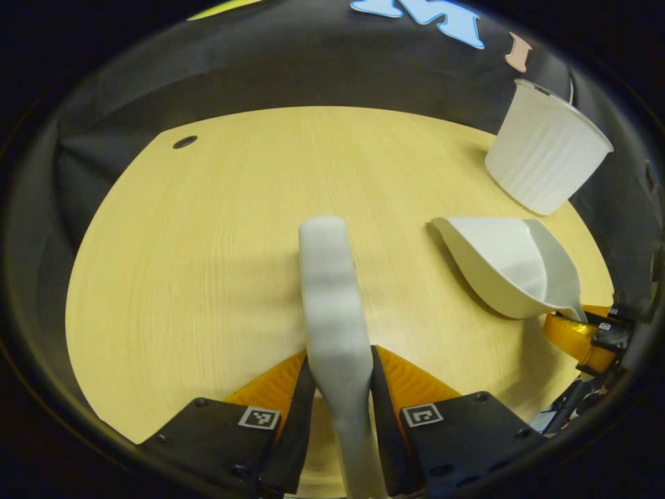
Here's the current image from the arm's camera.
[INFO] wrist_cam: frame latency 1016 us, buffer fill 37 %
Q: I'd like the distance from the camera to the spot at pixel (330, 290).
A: Approximately 13.0 cm
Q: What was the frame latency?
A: The frame latency was 1016 us.
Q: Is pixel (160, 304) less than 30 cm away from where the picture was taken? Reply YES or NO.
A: YES
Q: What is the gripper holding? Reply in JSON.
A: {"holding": "a long, pale grey handle-like object"}
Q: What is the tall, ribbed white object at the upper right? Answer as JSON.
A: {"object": "bin-like container"}
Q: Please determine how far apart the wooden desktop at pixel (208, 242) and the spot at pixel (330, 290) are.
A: Approximately 18.1 cm
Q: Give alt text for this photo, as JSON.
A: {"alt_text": "Wrist camera view of a gripper holding a pale handle-like object over a light wooden table, with a scoop-shaped item and a white container on the right."}
